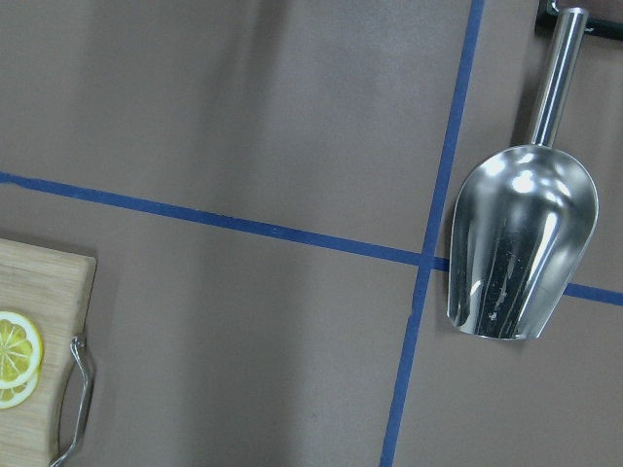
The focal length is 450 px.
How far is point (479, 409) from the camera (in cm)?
35.3
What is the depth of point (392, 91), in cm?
35.9
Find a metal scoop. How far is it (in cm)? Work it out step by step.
Pixel: (522, 244)
Edges: (492, 155), (598, 208)
Size in pixels = √((598 − 492)² + (208 − 155)²) = 119 px
True size ≈ 8.1 cm
Distance from the camera = focal length × true size ÷ size in pixels = 450 × 8.1 ÷ 119 = 30.6 cm
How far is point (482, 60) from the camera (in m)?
0.357
